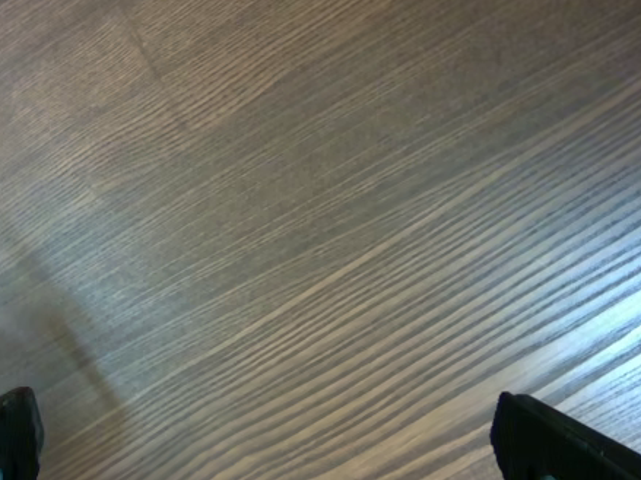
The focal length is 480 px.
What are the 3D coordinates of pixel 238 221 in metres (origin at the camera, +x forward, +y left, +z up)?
(0.299, 0.053, 0.012)

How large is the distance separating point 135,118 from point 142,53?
0.139 feet

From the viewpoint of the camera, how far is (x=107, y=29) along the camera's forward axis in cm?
29.5

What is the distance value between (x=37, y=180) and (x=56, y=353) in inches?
4.59

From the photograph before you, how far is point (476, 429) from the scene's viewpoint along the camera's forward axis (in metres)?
0.305

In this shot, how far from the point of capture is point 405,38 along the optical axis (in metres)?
0.297

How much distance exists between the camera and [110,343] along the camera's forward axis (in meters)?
0.301

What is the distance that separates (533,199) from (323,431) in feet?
0.641

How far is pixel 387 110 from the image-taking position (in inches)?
11.74

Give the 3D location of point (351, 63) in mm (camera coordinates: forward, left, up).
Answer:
(297, -18, 110)

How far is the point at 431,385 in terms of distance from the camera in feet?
0.998

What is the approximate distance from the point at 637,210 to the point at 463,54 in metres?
0.141

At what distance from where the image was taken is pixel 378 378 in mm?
304

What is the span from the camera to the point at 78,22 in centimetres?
29.5

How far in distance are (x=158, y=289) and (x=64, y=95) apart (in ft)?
0.465

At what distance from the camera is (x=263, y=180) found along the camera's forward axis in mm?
299

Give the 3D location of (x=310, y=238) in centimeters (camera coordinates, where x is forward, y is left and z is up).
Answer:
(30.0, 0.7, 0.1)

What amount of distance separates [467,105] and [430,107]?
0.075 ft
